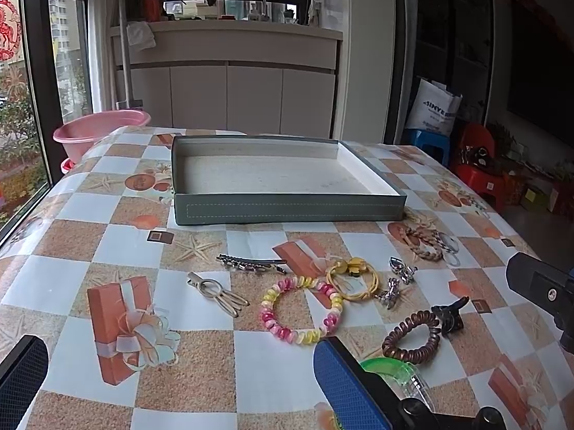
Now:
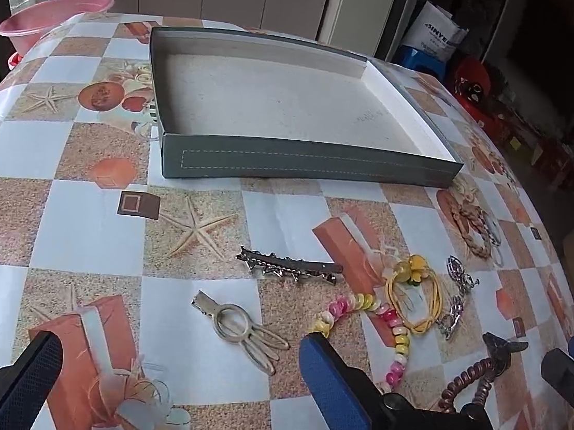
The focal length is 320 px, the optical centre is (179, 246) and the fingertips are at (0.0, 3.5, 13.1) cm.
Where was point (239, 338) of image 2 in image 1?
[214, 296]
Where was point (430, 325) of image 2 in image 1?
[366, 297]
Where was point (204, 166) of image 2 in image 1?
[202, 215]
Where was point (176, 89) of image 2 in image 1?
[188, 178]
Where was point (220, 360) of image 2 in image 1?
[203, 309]
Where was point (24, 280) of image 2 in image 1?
[87, 267]
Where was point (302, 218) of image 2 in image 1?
[266, 242]
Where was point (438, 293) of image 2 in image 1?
[376, 280]
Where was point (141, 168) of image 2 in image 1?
[163, 220]
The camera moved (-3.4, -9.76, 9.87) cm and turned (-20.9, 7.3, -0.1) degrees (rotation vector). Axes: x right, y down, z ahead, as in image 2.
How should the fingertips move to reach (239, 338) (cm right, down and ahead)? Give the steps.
Same point in image 1: (214, 296)
Lens distortion: small
Corrected for the turn = (214, 296) rotated by (20.9, -7.3, 0.1) degrees = (173, 178)
Shift in y = 178 - 338 = -160 px
Pixels from centre = 178 - 246 = -68 px
Depth = (focal length × move down - pixels from centre × move ahead) / shift = (320 × (-9.76) - (-68) × 9.87) / (-160) = (-3123.2 - (-671.16)) / (-160) = -2452.04 / (-160) = 15.3 cm
Right of the camera ≈ 3.0 cm
Down from the camera ≈ 4.6 cm
From the fingertips = (right, down, depth) - fingertips = (3.0, 4.6, 15.3) - (0.0, 3.5, 13.1) = (3.0, 1.1, 2.2) cm
Is that point where the fingertips would close? no
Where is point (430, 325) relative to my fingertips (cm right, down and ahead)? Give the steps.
Same point in image 1: (366, 297)
Lens distortion: too large to triangulate
Depth ≈ 15.4 cm
Right of the camera ≈ 16.1 cm
Down from the camera ≈ 5.1 cm
From the fingertips = (right, down, depth) - fingertips = (16.1, 5.1, 15.4) - (0.0, 3.5, 13.1) = (16.1, 1.6, 2.3) cm
Is that point where the fingertips would close? no
